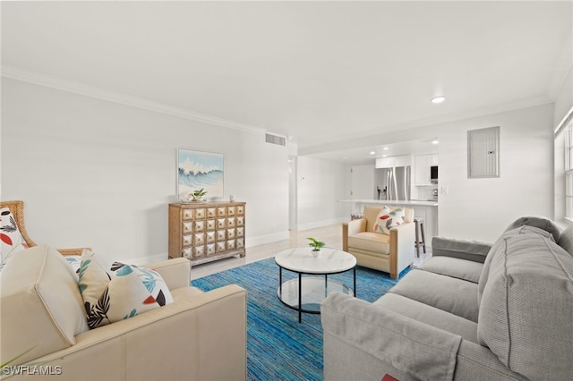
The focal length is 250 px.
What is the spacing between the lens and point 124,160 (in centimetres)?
355

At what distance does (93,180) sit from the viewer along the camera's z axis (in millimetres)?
3301

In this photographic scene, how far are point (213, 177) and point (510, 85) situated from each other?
178 inches

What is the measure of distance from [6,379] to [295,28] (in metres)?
2.47

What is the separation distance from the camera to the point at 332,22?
1.96 m

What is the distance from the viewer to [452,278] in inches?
77.0

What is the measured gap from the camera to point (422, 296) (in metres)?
1.68

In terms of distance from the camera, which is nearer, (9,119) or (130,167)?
(9,119)

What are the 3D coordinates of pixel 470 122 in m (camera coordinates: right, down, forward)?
(3.04, -1.13, 4.06)

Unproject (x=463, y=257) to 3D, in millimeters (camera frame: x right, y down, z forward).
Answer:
(1735, 655, 2414)

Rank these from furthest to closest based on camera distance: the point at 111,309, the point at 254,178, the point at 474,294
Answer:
the point at 254,178
the point at 474,294
the point at 111,309

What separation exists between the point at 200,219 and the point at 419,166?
5416 mm

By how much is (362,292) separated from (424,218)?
2.84 metres

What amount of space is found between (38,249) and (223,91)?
2.72 meters

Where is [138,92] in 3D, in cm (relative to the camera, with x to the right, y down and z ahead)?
(-203, -134, 337)

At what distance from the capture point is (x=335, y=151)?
6.11 meters

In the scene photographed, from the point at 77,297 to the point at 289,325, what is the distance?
1.62 metres

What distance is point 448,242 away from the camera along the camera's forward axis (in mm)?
2535

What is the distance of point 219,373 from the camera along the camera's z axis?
121cm

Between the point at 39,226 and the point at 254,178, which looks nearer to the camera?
the point at 39,226

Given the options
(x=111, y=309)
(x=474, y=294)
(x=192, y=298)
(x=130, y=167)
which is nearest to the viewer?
(x=111, y=309)

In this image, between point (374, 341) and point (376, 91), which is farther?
point (376, 91)

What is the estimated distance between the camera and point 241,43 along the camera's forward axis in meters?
2.23
